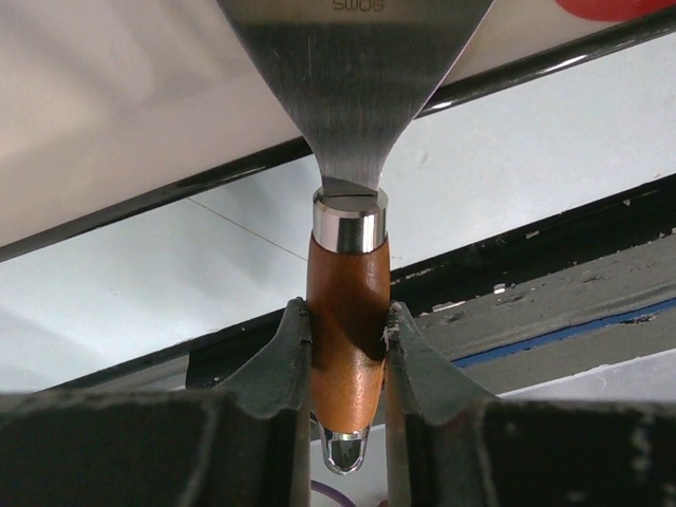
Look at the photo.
the point at (x=199, y=72) camera range (metres) ... 0.11
viewer distance to the point at (x=44, y=246) (metres) ... 0.15
the point at (x=602, y=329) depth estimate (metres) ... 0.23
